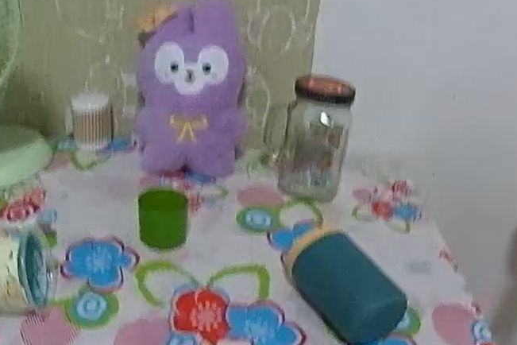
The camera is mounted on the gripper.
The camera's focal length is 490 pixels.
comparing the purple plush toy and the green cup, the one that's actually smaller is the green cup.
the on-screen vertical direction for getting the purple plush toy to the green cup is down
